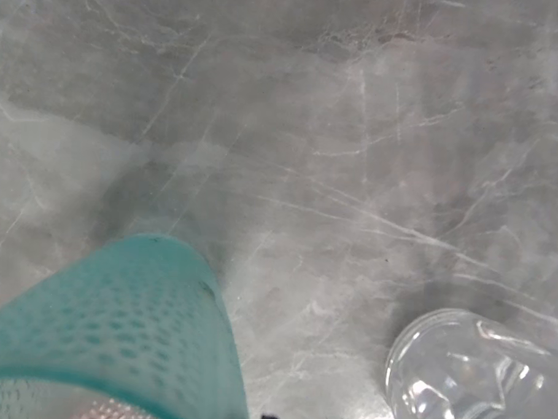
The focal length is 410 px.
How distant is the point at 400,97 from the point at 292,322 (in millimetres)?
104

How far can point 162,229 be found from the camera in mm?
180

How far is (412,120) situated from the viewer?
0.604 ft

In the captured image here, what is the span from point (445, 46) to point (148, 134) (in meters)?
0.131

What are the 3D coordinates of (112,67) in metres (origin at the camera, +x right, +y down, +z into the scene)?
(-0.072, -0.058, 0.172)

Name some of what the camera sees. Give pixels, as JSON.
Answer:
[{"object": "clear glass", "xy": [451, 395]}, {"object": "teal glass", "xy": [75, 357]}]

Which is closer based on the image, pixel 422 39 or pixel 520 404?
pixel 422 39

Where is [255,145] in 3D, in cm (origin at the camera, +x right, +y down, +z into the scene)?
(-1.1, -2.6, 18.0)

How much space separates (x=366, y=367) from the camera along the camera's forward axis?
0.637 ft

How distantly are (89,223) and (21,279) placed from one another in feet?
0.131

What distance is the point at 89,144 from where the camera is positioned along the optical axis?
174 mm

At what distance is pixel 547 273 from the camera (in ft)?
0.642

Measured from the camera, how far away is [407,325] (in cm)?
19.4

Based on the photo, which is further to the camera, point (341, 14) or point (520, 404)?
point (520, 404)

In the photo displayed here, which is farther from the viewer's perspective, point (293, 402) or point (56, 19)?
point (293, 402)

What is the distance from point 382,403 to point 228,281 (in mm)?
88

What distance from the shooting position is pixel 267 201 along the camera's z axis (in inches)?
7.19

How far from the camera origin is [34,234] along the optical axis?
0.176m
